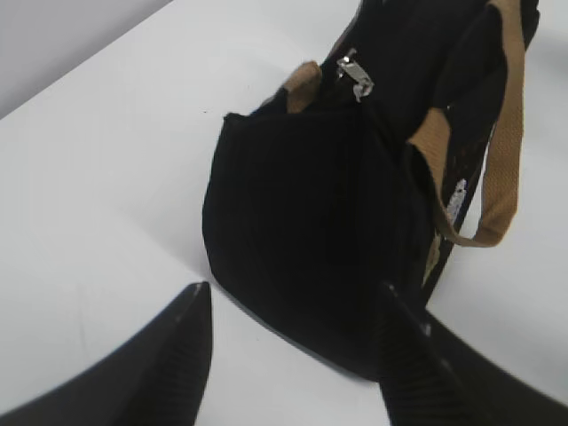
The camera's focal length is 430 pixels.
[request] What depth would a depth sensor at the camera report for the spot at <48, 327>? No need to be exact. Answer in a sentence.
[reply] The spot at <48, 327> sits 11 in from the camera.
[request] How far into the scene is the spot at <189, 39>, counting from the camera? No need to be exact. Answer in a sentence.
[reply] Judging by eye, the spot at <189, 39> is 17 in from the camera.
[request] Which has more distance from the camera: the spot at <248, 388> or the spot at <175, 113>? Answer in a sentence.
[reply] Between the spot at <175, 113> and the spot at <248, 388>, the more distant from the lens is the spot at <175, 113>.
[request] what is distance of the spot at <139, 106> to the camera
No need to be exact. Answer in a sentence.
[reply] The camera's distance to the spot at <139, 106> comes out to 15 in.
[request] How much distance separates the camera from the spot at <10, 104>? No need to be exact. Answer in a sentence.
[reply] Seen from the camera, the spot at <10, 104> lies at a depth of 15 in.
[request] please estimate depth for the spot at <45, 257>
No need to be exact. Answer in a sentence.
[reply] Measured from the camera, the spot at <45, 257> is 12 in away.
[request] What's the straight distance from the spot at <139, 106> over to the spot at <48, 327>? No need to be exact. Answer in a sentence.
[reply] The distance from the spot at <139, 106> to the spot at <48, 327> is 8 in.
